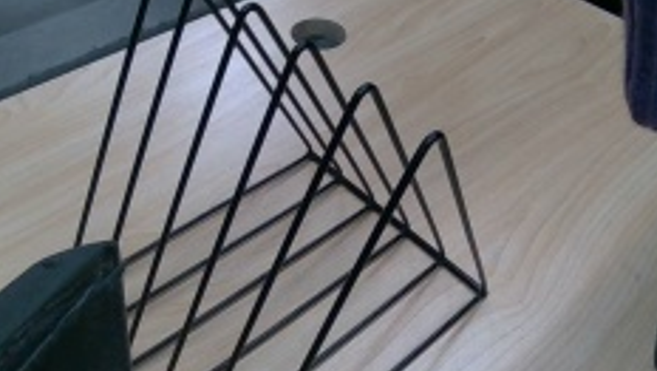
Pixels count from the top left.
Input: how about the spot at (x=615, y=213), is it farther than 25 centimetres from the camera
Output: yes
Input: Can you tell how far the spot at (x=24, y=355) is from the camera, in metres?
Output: That's 0.065 metres.
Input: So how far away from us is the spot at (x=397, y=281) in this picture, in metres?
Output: 0.367 metres.
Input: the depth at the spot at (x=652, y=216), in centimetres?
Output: Maybe 42.0 centimetres.
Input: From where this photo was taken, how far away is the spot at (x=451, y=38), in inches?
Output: Somewhere near 21.9 inches.
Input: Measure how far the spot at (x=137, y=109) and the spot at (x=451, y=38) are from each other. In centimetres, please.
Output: About 27.9 centimetres.
